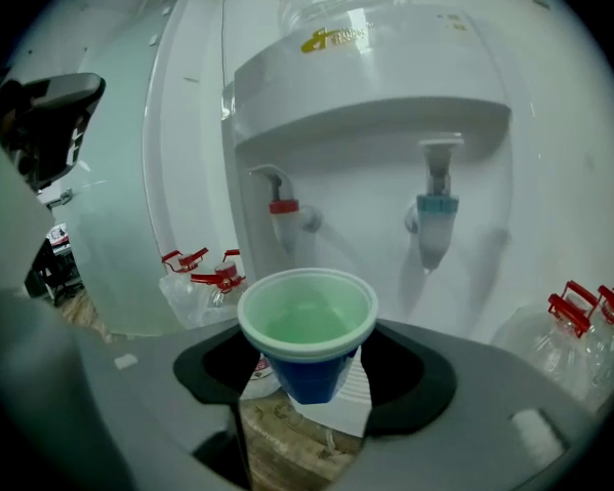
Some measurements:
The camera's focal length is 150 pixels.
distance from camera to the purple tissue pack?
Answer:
I'd need a view that shows the purple tissue pack, and this one doesn't.
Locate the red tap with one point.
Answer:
(284, 217)
